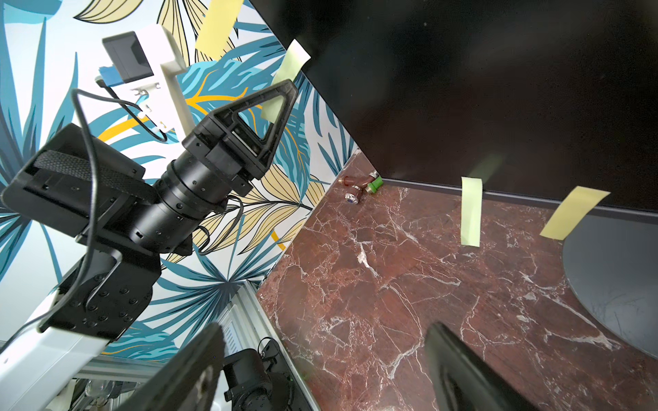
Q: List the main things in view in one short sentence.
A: A black and white robot arm, a dark screen, pale yellow sticky notes, cables, a marble-patterned tabletop and a leaf-patterned wall are in view.
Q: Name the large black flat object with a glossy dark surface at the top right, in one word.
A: Screen
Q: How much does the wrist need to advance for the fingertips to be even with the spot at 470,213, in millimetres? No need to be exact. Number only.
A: 165
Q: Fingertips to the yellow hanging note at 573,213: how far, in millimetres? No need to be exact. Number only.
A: 264
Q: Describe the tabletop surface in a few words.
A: Reddish-brown marble with white veins
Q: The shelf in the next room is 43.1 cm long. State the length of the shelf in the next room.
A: 43.1 cm
